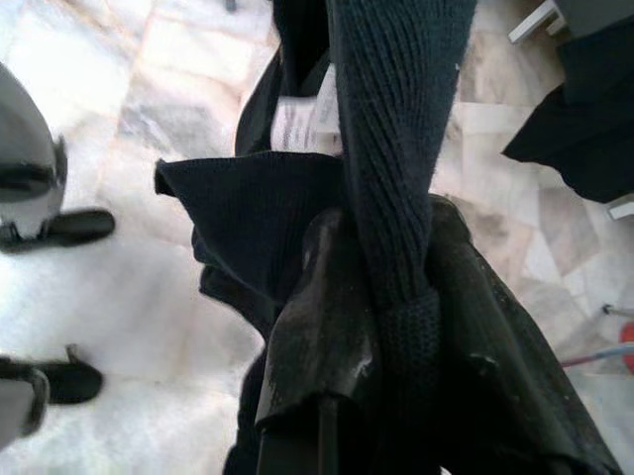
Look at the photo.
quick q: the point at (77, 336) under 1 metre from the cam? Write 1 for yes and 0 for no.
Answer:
1
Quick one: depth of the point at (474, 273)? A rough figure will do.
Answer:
about 6 centimetres
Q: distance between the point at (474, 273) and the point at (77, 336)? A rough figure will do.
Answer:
about 79 centimetres
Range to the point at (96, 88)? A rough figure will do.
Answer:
about 84 centimetres
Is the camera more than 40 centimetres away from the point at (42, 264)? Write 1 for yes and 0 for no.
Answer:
1
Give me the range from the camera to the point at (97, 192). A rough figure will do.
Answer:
about 78 centimetres
